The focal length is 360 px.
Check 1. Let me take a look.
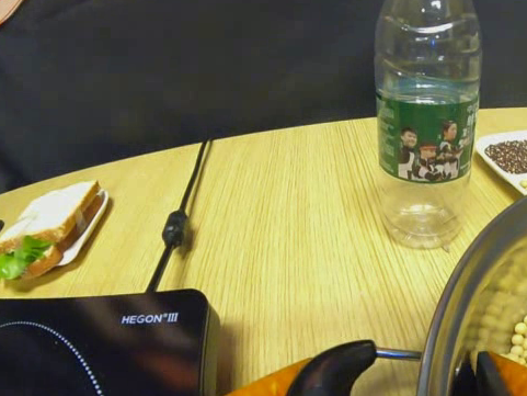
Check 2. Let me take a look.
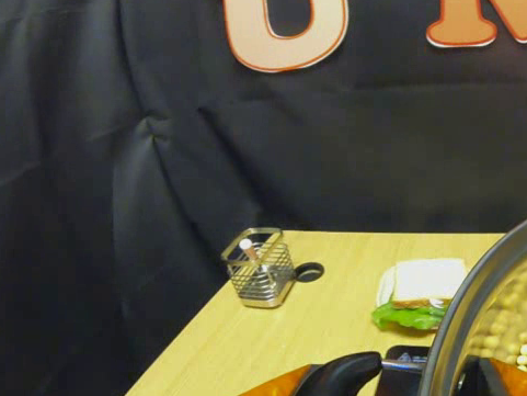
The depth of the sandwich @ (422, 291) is 15.8 in.
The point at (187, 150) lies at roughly 34.9 in from the camera.
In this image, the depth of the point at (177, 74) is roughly 32.9 in.
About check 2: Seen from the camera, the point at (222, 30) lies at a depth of 28.7 in.
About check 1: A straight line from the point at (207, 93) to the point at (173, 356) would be 18.0 in long.
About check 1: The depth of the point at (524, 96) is 17.9 in.
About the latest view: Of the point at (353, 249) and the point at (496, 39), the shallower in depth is the point at (496, 39).
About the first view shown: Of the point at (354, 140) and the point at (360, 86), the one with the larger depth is the point at (360, 86).
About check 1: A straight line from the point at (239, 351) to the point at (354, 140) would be 11.0 in long.
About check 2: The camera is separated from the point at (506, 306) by 4.8 in.
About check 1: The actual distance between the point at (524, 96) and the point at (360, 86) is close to 11.7 in.
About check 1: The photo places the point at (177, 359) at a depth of 5.5 in.
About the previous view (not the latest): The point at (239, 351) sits 7.2 in from the camera.
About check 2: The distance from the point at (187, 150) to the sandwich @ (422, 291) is 27.0 in.
